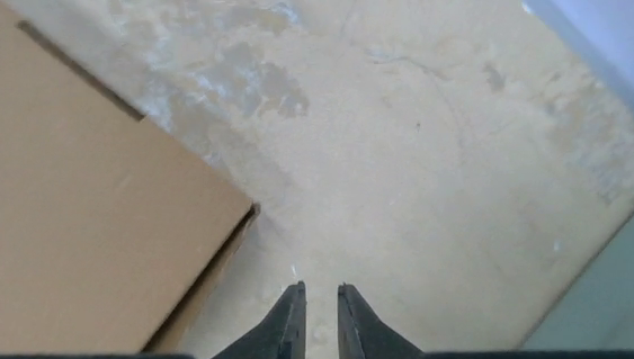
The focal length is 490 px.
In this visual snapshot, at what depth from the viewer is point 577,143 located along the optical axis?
1.247ft

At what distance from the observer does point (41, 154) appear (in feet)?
0.649

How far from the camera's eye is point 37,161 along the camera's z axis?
19.7 centimetres

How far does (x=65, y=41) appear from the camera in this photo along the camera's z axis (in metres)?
0.263

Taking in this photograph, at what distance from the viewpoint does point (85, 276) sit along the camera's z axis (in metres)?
0.199

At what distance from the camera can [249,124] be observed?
29.2 centimetres

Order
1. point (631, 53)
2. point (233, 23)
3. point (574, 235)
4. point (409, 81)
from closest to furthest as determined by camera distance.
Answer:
point (233, 23) < point (409, 81) < point (574, 235) < point (631, 53)

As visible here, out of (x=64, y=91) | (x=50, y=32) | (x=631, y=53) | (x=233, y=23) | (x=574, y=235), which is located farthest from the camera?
(x=631, y=53)

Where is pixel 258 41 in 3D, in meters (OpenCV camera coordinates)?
(-0.035, -0.084, 0.299)

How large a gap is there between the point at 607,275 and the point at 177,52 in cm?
32.1

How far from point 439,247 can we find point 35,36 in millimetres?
256

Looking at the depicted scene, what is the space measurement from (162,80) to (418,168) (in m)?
0.170

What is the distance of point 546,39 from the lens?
380 millimetres

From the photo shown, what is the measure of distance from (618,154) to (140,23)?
1.225 feet

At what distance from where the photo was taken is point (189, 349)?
0.877 ft

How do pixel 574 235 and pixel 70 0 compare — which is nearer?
pixel 70 0

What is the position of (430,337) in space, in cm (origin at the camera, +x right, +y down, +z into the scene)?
(7.5, 10.5, 31.9)

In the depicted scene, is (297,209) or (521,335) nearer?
(297,209)

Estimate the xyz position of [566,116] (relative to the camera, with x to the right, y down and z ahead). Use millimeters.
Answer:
(197, -50, 380)

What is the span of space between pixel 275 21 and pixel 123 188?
151 millimetres

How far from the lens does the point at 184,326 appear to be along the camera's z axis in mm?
211

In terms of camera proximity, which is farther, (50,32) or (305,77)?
(305,77)

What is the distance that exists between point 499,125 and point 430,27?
0.087m
